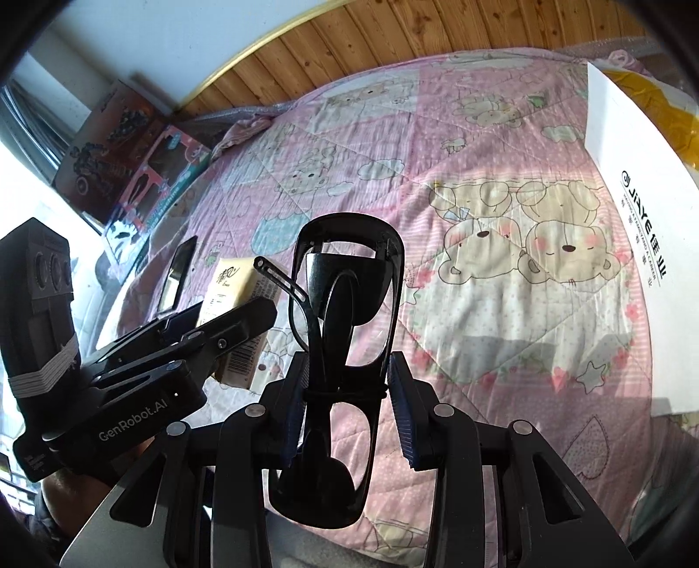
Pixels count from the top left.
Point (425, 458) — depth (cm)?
Roughly 6 cm.
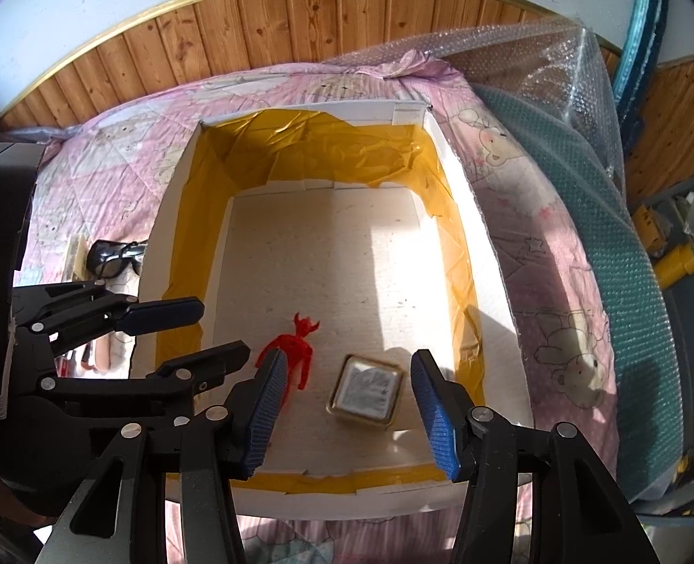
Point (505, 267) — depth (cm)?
Roughly 29 cm.
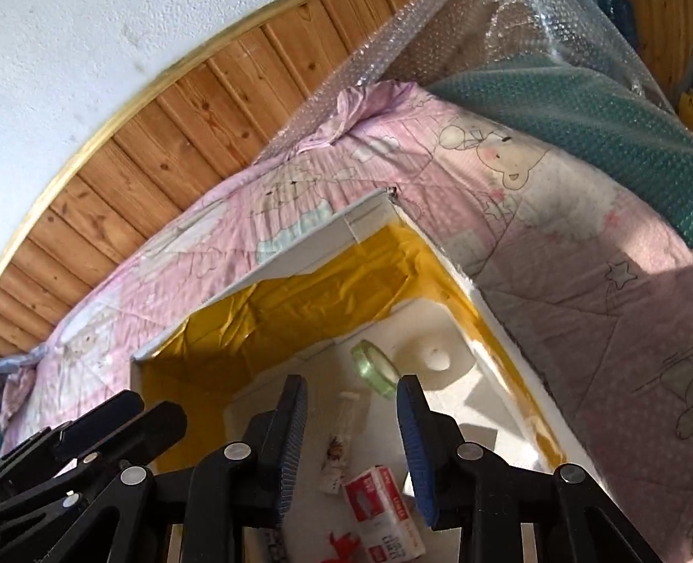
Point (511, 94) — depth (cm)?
Roughly 41 cm.
